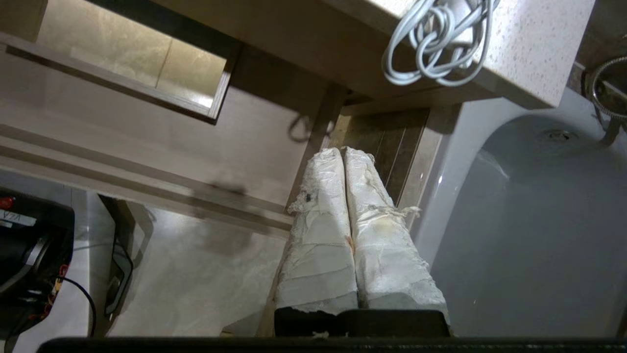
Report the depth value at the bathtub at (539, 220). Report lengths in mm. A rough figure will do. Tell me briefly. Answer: The camera is 957 mm from the bathtub at (539, 220).
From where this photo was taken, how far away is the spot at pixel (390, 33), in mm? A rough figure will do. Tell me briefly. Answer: It's roughly 312 mm from the lens.
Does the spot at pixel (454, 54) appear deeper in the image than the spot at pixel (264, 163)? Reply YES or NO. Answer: NO
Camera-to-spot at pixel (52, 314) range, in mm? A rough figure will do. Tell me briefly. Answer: The camera is 737 mm from the spot at pixel (52, 314).
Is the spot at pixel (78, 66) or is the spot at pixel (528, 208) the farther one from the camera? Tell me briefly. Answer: I think the spot at pixel (528, 208).
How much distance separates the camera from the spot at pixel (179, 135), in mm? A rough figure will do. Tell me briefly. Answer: I'd say 746 mm.
